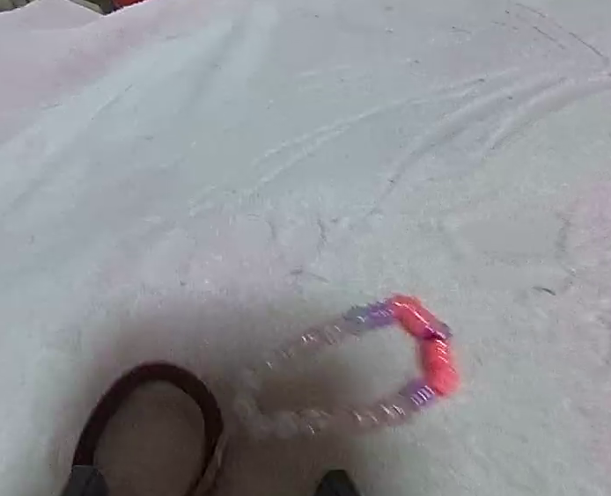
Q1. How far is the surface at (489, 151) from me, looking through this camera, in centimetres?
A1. 19.0 cm

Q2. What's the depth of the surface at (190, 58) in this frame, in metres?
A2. 0.333 m

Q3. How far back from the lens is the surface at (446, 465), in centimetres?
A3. 11.9 cm

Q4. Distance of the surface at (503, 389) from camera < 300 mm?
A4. Yes

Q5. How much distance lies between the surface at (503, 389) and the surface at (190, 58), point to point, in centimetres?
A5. 28.5 cm

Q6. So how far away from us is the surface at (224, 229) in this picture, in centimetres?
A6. 19.5 cm

